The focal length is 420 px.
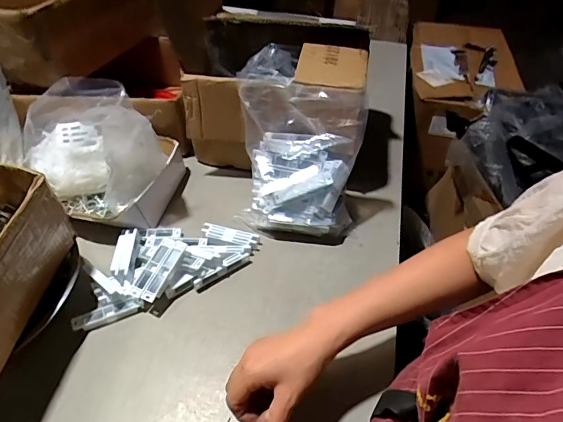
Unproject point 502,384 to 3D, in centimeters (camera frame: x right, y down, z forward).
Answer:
(12.2, 9.6, 22.7)

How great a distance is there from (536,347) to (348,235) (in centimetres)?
47.2

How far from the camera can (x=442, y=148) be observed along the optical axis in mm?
1205

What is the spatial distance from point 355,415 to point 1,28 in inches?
29.50

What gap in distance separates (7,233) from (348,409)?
1.424 ft

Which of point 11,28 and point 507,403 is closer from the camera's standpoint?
point 507,403

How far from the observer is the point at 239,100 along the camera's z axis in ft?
2.16

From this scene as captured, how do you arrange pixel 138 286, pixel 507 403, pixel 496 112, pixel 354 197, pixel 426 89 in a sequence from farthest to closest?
pixel 426 89, pixel 496 112, pixel 354 197, pixel 138 286, pixel 507 403

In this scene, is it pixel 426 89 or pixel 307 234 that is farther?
pixel 426 89

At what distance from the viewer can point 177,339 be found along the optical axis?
0.57m

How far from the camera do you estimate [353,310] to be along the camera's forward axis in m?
0.46

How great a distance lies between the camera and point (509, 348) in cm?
23.4

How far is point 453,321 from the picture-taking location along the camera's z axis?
31.9cm

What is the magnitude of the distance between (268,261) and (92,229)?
28.0 cm

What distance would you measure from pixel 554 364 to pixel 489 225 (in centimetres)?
23.9

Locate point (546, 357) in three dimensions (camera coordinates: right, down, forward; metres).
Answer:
(0.143, 0.079, 0.222)

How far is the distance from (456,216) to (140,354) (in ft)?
2.76

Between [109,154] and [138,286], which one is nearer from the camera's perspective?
[138,286]

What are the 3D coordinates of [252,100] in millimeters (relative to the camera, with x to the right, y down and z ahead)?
(-45, -169, 638)

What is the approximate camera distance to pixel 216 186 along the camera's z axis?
30.27 inches

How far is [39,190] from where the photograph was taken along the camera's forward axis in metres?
0.48

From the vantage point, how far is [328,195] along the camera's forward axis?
0.64m

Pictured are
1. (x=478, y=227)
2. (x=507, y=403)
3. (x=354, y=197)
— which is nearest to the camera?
(x=507, y=403)
